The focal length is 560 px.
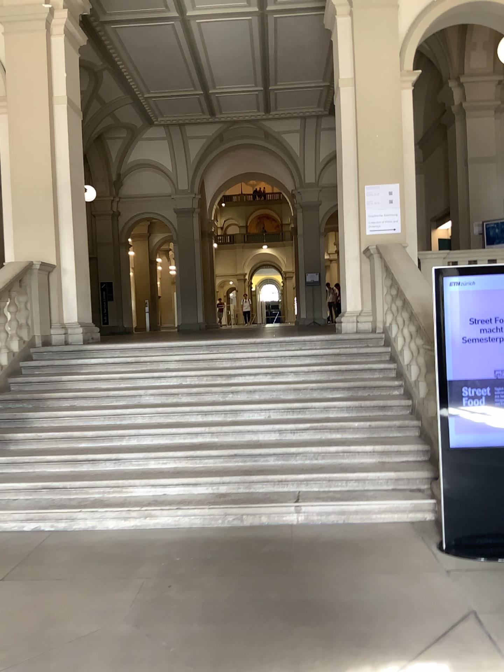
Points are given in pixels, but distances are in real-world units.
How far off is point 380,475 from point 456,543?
994mm

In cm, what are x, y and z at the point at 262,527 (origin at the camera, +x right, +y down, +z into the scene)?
(8, 144, 407)

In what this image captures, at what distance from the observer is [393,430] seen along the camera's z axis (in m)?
4.98

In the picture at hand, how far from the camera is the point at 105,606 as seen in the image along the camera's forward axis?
10.0 feet

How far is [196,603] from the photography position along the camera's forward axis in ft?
9.95

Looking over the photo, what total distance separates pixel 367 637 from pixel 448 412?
156 centimetres

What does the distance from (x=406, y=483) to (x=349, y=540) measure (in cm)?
84

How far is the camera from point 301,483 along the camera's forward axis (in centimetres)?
438

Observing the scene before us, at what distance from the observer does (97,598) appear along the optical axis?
10.3 ft

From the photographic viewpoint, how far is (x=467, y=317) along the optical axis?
3598 millimetres

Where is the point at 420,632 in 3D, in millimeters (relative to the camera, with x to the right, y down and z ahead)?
(810, 1457, 2689)

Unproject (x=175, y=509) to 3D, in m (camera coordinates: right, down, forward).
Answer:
(-0.58, 1.40, 4.36)

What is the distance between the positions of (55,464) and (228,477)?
146 cm

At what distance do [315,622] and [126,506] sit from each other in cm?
203

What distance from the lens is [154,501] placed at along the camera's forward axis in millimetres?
4395

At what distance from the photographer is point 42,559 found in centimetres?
371

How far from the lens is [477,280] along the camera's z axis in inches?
140
